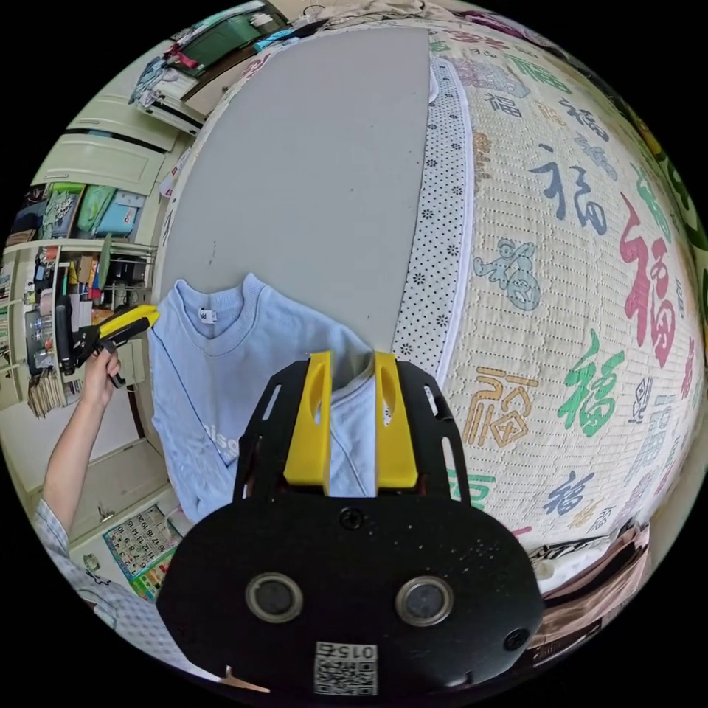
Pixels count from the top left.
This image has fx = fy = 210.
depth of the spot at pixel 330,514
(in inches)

Looks like 1.8in.

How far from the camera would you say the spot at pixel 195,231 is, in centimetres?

Roughly 20.3cm.

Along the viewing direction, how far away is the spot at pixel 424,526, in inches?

The camera is 1.7in from the spot at pixel 424,526.

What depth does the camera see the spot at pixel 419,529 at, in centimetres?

About 4.3cm from the camera.

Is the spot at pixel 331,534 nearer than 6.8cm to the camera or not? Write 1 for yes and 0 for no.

1

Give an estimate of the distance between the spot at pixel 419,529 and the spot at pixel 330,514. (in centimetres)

Estimated: 2.4cm.

